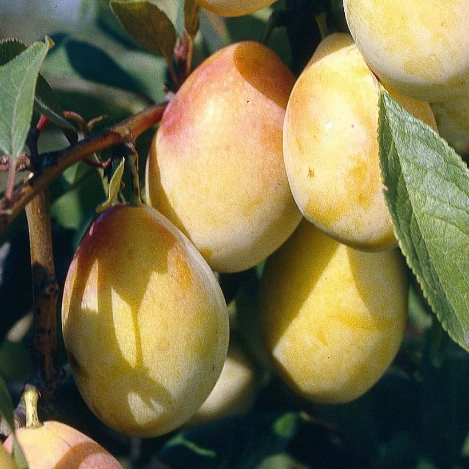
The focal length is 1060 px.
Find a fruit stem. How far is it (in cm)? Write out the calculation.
Location: (133, 173)
Edge pixels: (130, 140), (136, 205)
Apparent size = √((136 − 130)² + (205 − 140)²) = 65 px
Physical size ≈ 1.4 cm
Depth = focal length × physical size ÷ apparent size = 1060 × 1.4 ÷ 65 = 22.8 cm
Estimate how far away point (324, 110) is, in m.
0.223
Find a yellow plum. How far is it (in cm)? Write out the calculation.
Location: (142, 323)
Edge pixels: (128, 206), (156, 434)
Apparent size = √((156 − 128)² + (434 − 206)²) = 230 px
Physical size ≈ 4.9 cm
Depth = focal length × physical size ÷ apparent size = 1060 × 4.9 ÷ 230 = 22.6 cm
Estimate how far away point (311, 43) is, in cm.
26.2
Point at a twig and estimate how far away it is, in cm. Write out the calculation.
Location: (43, 295)
Edge pixels: (39, 192), (48, 394)
Apparent size = √((48 − 39)² + (394 − 192)²) = 202 px
Physical size ≈ 4.3 cm
Depth = focal length × physical size ÷ apparent size = 1060 × 4.3 ÷ 202 = 22.6 cm
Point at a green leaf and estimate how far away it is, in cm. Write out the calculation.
Location: (98, 66)
Edge pixels: (65, 46), (139, 91)
Apparent size = √((139 − 65)² + (91 − 46)²) = 87 px
Physical size ≈ 2.7 cm
Depth = focal length × physical size ÷ apparent size = 1060 × 2.7 ÷ 87 = 32.9 cm
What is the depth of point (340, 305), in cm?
26.1
